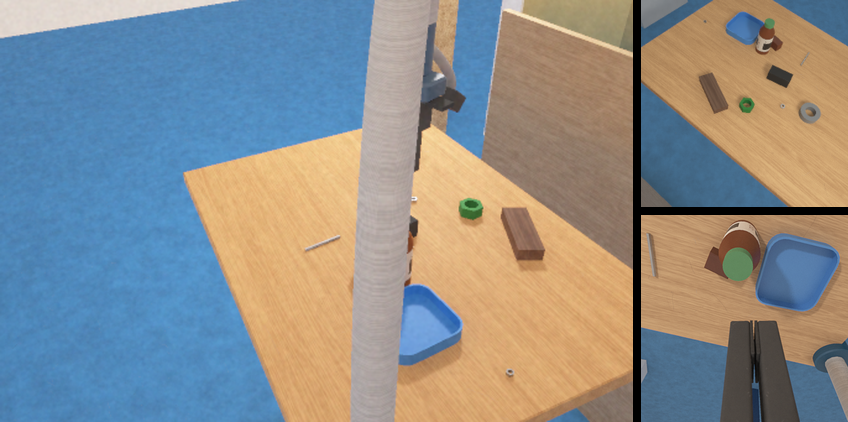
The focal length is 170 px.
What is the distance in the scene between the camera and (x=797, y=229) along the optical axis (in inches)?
10.03

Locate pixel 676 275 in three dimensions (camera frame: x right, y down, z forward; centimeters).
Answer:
(-12.0, -7.6, 30.5)

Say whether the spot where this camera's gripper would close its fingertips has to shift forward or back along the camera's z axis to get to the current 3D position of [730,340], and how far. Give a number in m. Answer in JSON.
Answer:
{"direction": "back", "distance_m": 0.018}

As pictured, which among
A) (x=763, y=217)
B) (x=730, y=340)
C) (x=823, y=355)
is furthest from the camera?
(x=823, y=355)

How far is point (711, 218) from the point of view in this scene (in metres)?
0.25

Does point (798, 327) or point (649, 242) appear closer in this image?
point (649, 242)

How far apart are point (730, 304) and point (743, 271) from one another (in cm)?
17.1

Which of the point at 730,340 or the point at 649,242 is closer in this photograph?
the point at 730,340

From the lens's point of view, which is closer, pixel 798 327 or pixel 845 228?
pixel 845 228

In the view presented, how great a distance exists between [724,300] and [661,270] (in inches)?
4.80

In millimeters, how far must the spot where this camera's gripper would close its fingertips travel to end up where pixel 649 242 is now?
263

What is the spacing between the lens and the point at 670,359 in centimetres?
155.1

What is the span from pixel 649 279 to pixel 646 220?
99 millimetres

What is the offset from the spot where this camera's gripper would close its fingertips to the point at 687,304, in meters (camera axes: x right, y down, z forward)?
(-0.119, -0.037, 0.248)

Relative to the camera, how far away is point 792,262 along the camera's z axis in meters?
0.28

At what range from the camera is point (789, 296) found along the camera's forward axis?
0.32 meters

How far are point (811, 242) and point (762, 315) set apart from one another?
0.16 m

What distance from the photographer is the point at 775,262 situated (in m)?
0.28

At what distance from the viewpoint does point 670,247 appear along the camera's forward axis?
0.902 feet

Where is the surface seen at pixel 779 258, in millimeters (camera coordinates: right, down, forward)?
(57, -98, 278)

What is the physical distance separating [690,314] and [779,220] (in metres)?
0.24

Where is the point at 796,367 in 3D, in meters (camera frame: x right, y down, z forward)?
(0.474, 0.447, 1.574)

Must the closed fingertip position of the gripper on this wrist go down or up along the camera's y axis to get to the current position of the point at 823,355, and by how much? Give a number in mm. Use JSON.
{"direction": "down", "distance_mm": 77}

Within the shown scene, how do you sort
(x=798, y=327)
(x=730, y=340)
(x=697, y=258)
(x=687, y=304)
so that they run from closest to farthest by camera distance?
(x=730, y=340)
(x=697, y=258)
(x=687, y=304)
(x=798, y=327)

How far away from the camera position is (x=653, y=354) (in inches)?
59.94

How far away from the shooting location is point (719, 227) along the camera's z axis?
0.838 feet

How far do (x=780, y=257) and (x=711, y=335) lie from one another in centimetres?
22.4
